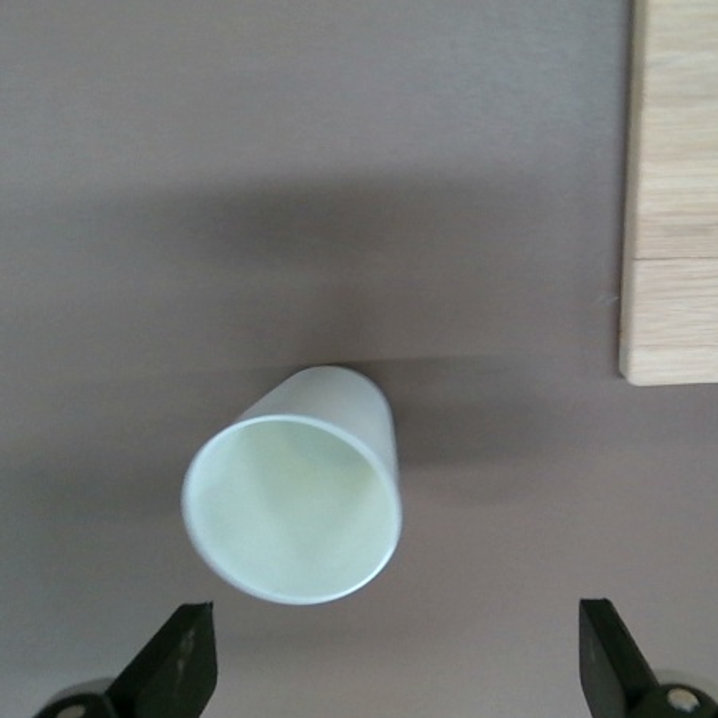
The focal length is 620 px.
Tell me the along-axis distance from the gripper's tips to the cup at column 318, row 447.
12.8 cm

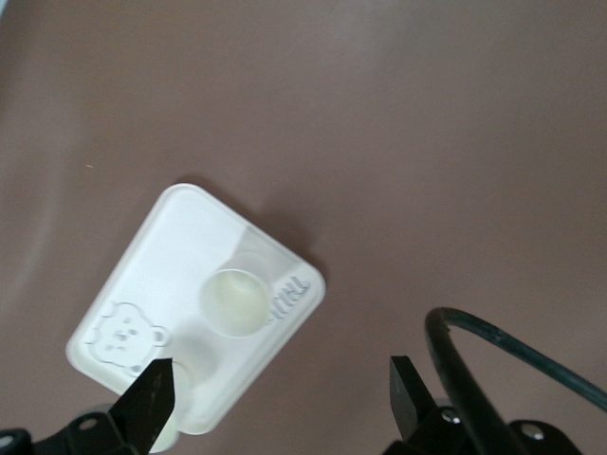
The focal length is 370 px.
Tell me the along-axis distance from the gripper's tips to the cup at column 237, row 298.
22.1 cm

